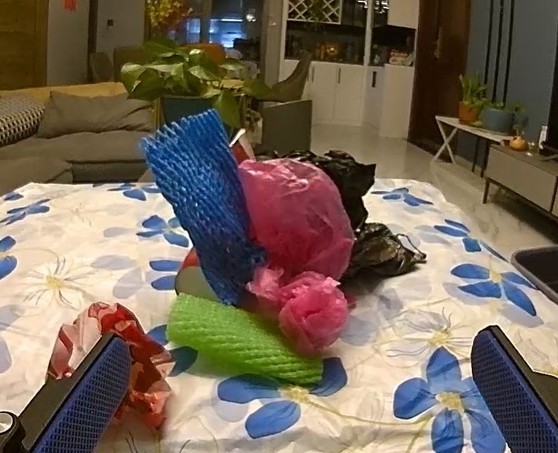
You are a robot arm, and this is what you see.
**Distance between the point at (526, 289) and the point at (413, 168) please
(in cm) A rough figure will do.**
285

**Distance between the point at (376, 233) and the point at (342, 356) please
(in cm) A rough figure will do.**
14

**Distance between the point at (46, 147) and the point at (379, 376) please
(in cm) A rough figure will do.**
176

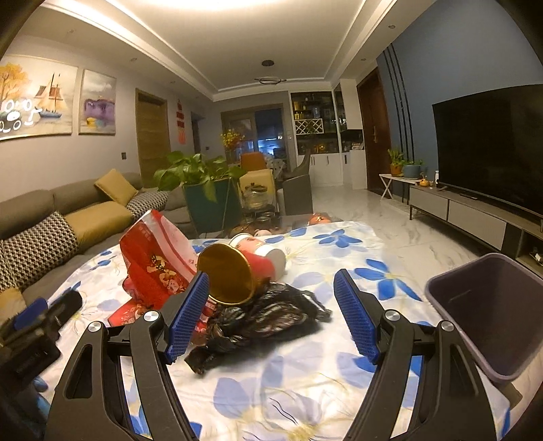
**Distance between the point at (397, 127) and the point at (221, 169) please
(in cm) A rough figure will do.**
292

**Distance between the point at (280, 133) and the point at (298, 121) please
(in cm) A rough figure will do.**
49

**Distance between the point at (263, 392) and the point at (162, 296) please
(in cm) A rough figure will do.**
13

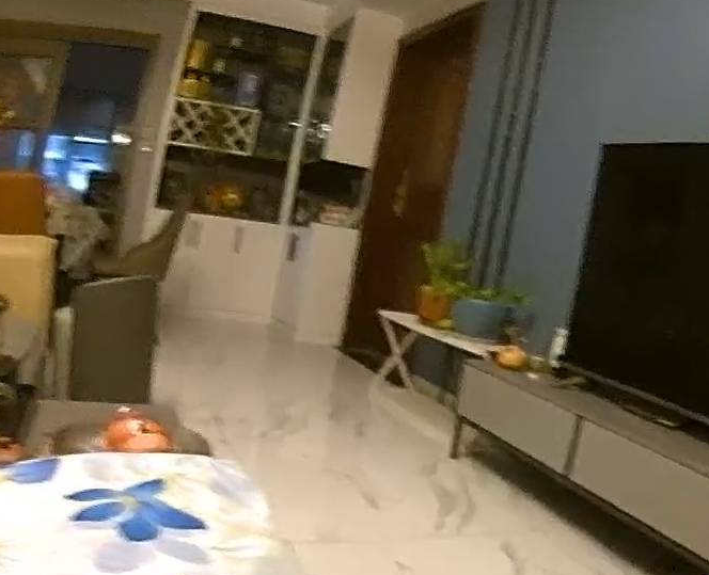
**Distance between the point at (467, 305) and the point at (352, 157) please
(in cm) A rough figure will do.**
213

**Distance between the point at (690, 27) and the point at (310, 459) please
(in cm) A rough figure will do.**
198

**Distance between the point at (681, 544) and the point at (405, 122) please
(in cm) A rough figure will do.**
327

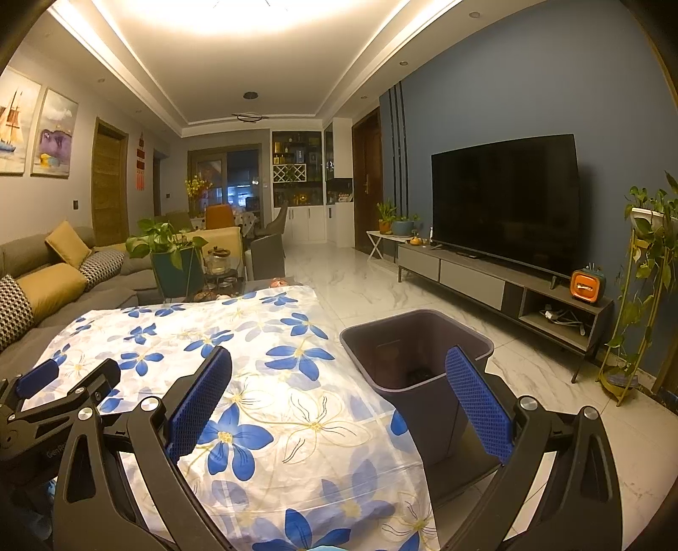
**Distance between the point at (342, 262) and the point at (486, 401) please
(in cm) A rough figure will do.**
332

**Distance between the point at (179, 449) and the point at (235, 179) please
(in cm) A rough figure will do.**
515

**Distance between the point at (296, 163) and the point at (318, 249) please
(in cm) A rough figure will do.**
177

